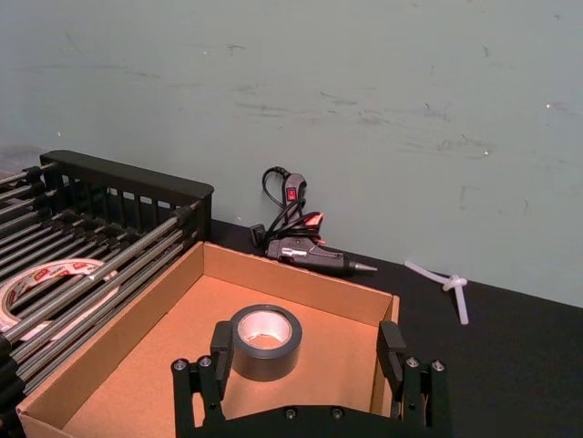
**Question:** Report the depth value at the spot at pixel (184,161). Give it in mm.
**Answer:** 469 millimeters.

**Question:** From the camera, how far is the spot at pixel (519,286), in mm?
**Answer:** 401 millimeters.

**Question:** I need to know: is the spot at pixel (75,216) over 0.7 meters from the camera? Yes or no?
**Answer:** No.

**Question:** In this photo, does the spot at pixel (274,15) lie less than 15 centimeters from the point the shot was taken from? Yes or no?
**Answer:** No.

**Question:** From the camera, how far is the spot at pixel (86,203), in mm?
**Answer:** 424 millimeters.

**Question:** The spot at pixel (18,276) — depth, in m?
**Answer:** 0.310 meters.

